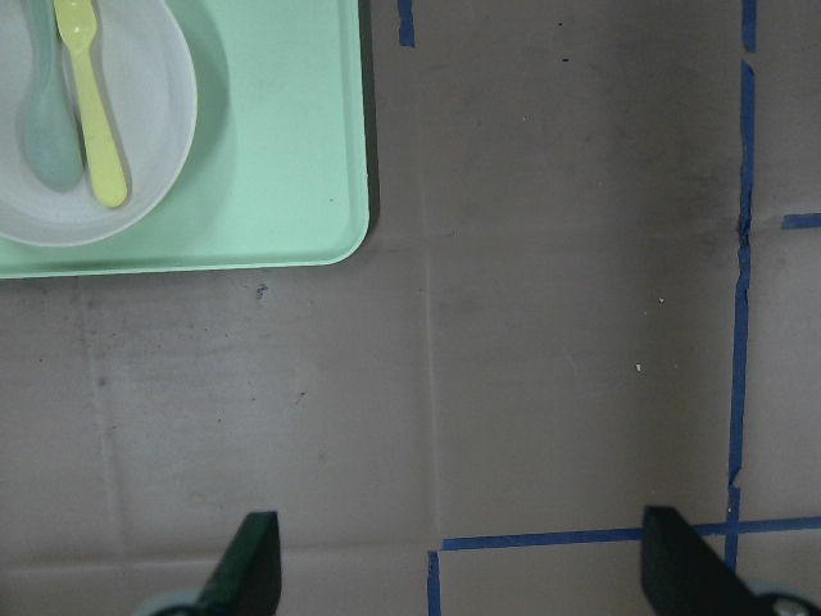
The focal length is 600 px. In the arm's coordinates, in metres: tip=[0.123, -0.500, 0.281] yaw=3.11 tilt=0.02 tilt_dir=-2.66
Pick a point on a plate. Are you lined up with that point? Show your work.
Plate: at (144, 63)
Spot straight below the gripper: (427, 351)
Error right in the picture ≈ -0.188 m
Error up in the picture ≈ 0.205 m
Picture right, in the arm's axes = (cos(yaw), sin(yaw)) = (cos(3.11), sin(3.11)) = (-1.000, 0.032)
Picture up, in the arm's axes = (-sin(yaw), cos(yaw)) = (-0.032, -1.000)
Move = error right × picture right + error up × picture up = -0.188 × (-1.000, 0.032) + 0.205 × (-0.032, -1.000) = (0.181, -0.211) m
New position = tip + move = (0.123, -0.500) + (0.181, -0.211) = (0.304, -0.711) m
Distance to move = √(0.181² + (-0.211)²) = 0.278 m
Lined up (within 0.02 m)? 0.278 ≥ 0.02, so no
